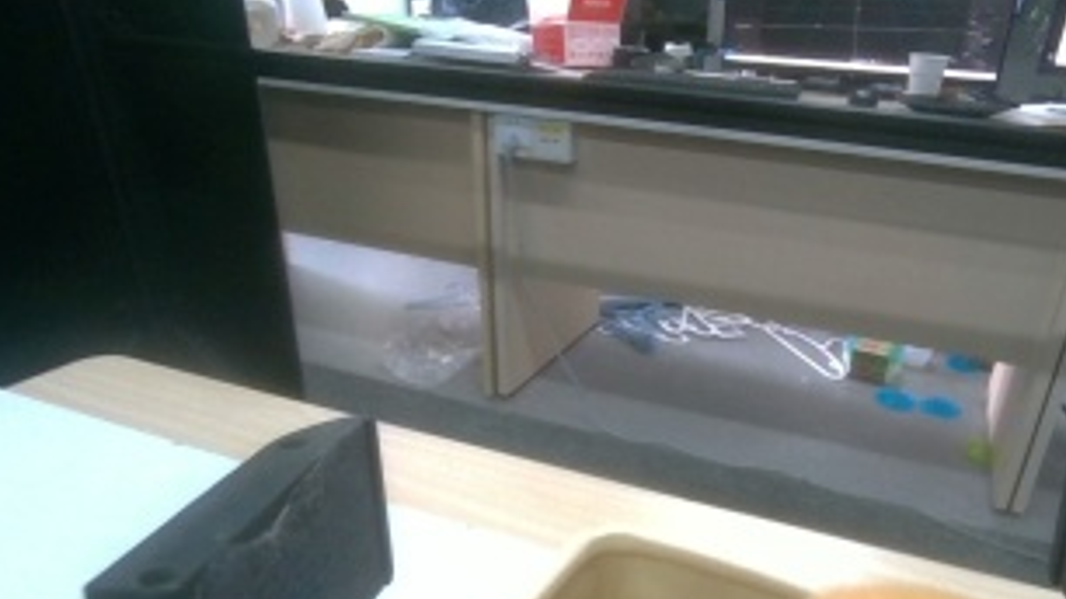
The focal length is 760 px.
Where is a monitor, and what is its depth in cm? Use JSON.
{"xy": [809, 26], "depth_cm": 161.3}
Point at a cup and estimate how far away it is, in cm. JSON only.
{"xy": [928, 64], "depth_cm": 143.7}
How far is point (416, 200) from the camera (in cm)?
170.6
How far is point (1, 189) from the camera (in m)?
1.156
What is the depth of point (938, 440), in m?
1.828
